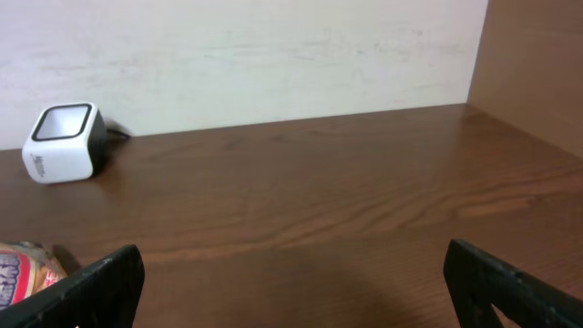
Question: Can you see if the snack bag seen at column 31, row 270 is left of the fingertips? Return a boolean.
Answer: true

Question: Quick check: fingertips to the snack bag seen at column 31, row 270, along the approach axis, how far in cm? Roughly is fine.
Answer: 11 centimetres in the pointing direction.

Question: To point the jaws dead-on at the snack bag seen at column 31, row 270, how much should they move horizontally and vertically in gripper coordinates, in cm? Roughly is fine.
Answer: You'd move 22 centimetres left and 11 centimetres down.

